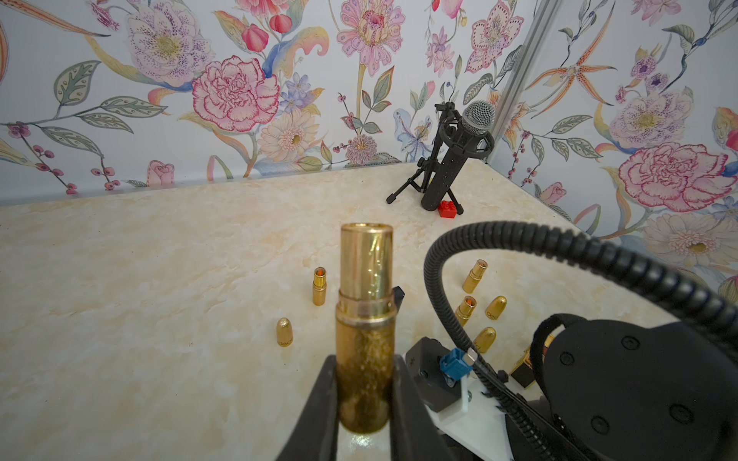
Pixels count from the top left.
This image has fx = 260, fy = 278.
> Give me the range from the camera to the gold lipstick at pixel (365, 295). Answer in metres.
Roughly 0.079 metres.
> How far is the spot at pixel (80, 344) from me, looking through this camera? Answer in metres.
0.289 metres, roughly.
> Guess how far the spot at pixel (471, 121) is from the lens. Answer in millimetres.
Roughly 420 millimetres.
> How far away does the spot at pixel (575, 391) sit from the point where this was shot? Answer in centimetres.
That's 11.7 centimetres.
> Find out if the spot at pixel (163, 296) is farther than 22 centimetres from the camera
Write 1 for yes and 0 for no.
1
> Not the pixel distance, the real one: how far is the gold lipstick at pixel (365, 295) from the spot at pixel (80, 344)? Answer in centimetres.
Estimated: 39.6 centimetres.
